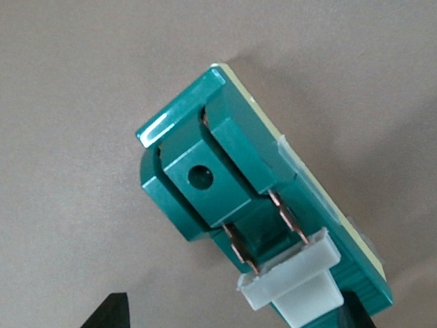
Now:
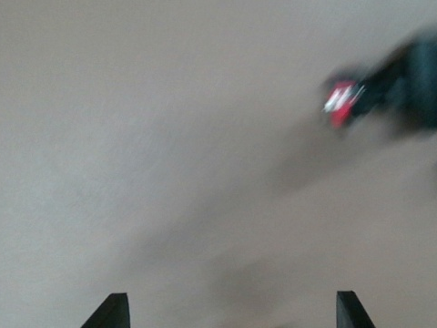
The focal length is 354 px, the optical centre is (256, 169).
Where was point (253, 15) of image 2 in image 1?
out of view
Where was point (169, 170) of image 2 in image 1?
out of view
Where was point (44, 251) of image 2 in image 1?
out of view
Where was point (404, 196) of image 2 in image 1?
out of view
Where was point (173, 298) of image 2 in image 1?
[53, 13]
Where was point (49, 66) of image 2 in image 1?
out of view
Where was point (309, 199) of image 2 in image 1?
out of view
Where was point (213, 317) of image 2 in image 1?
[124, 34]
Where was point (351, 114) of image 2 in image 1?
out of view
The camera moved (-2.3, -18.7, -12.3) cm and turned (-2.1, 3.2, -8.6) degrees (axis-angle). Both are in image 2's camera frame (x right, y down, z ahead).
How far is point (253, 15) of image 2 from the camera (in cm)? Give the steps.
In image 1: out of view, so can't triangulate
Estimated depth ≈ 20.2 cm
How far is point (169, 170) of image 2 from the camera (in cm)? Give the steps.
In image 1: out of view, so can't triangulate
Estimated depth ≈ 23.9 cm
